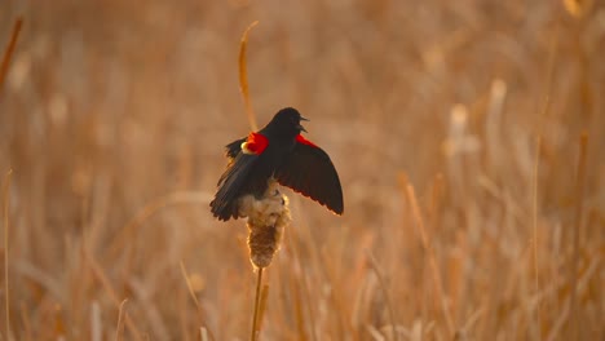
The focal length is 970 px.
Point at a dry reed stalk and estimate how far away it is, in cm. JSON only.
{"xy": [246, 76], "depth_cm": 131.1}
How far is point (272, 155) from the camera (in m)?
1.221
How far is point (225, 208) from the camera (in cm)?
117.2
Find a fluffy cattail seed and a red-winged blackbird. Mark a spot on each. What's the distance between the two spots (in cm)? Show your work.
Fluffy cattail seed: at (265, 222), depth ≈ 117.4 cm
Red-winged blackbird: at (278, 165), depth ≈ 123.8 cm
Gap in the image plane ≈ 7.1 cm
Depth gap = 123.8 - 117.4 = 6.4 cm
Distance = sqrt(gap in the image plane^2 + depth gap^2) = sqrt(7.1^2 + 6.4^2) = 9.6 cm
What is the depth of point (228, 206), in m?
1.174
